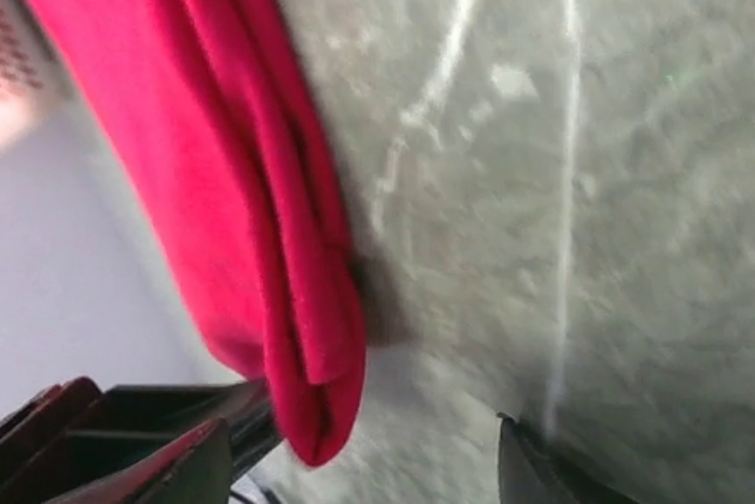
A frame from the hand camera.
Would lining up on the red cloth located at (169, 30) mean heading right? -> No
Along the approach direction, how far must the gripper still advance to reach the red cloth located at (169, 30), in centimetres? A rough figure will do. Spell it out. -> Six centimetres
